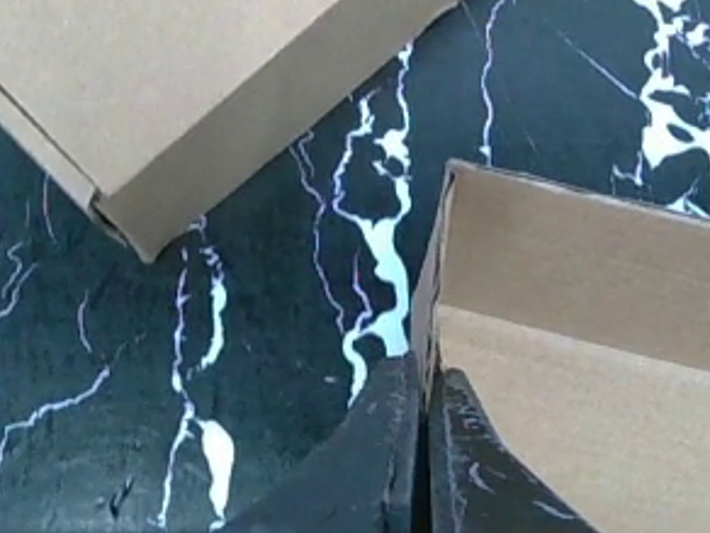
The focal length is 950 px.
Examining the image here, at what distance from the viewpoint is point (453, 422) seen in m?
0.117

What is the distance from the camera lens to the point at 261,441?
28.2 centimetres

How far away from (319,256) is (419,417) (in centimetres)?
17.3

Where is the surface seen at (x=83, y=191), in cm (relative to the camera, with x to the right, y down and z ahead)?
(-6.3, -1.8, 23.0)

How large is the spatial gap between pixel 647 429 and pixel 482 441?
0.306 feet

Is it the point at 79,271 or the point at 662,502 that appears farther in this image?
the point at 79,271

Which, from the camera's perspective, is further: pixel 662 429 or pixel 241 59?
pixel 241 59

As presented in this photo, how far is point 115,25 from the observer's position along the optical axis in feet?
0.773

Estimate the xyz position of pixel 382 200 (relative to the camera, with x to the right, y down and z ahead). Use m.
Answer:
(0.009, -0.020, 0.294)

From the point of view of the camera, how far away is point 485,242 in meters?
0.175

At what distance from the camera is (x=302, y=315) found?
28.8 cm

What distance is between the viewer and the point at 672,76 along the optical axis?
30.4cm

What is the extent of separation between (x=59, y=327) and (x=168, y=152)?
0.260 feet

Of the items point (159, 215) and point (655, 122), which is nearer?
point (159, 215)

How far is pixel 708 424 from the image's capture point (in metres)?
0.191

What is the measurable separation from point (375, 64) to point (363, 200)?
0.043 meters

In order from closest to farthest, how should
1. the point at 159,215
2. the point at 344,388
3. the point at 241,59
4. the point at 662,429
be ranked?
the point at 662,429, the point at 241,59, the point at 159,215, the point at 344,388

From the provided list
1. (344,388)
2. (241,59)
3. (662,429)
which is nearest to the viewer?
(662,429)

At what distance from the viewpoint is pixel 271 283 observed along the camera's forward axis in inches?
11.38

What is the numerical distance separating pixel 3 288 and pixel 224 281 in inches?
2.51

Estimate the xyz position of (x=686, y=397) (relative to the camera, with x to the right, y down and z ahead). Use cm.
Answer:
(6.9, 2.7, 19.0)

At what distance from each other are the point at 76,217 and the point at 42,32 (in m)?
0.070

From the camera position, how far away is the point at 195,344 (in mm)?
286
